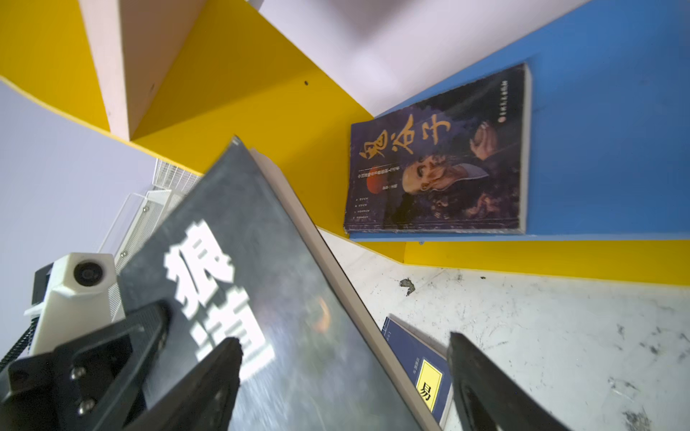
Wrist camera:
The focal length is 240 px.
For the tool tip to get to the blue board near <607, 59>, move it 0.207 metres right, 0.100 metres up and 0.150 metres forward.
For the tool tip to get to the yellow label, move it 0.119 metres right, 0.235 metres down and 0.127 metres forward.
